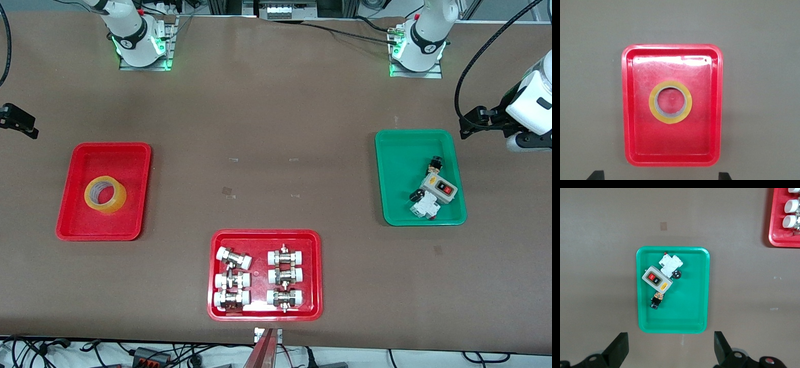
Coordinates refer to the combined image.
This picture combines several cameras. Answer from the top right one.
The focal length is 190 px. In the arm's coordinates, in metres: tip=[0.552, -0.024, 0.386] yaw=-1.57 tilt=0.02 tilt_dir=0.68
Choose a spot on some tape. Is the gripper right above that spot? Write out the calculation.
Tape: pixel (670, 101)
Where the gripper would land: (671, 114)
Gap right in the image ≈ -0.006 m
Gap up in the image ≈ 0.031 m
Image right, in the arm's axes = (cos(yaw), sin(yaw)) = (cos(-1.57), sin(-1.57)) = (0.001, -1.000)
Image up, in the arm's axes = (-sin(yaw), cos(yaw)) = (1.000, 0.001)
Move = gap right × image right + gap up × image up = -0.006 × (0.001, -1.000) + 0.031 × (1.000, 0.001) = (0.031, 0.006) m
Goal = tip + move = (0.552, -0.024) + (0.031, 0.006) = (0.583, -0.018) m
Length of the move = √(0.031² + 0.006²) = 0.032 m
Lined up (within 0.02 m)? 0.032 ≥ 0.02, so no
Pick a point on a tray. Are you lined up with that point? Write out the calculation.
Tray: pixel (671, 49)
Where the gripper would land: (671, 114)
Gap right in the image ≈ 0.002 m
Gap up in the image ≈ 0.170 m
Image right, in the arm's axes = (cos(yaw), sin(yaw)) = (cos(-1.57), sin(-1.57)) = (0.001, -1.000)
Image up, in the arm's axes = (-sin(yaw), cos(yaw)) = (1.000, 0.001)
Move = gap right × image right + gap up × image up = 0.002 × (0.001, -1.000) + 0.170 × (1.000, 0.001) = (0.170, -0.002) m
Goal = tip + move = (0.552, -0.024) + (0.170, -0.002) = (0.722, -0.026) m
Length of the move = √(0.170² + (-0.002)²) = 0.170 m
Lined up (within 0.02 m)? 0.170 ≥ 0.02, so no
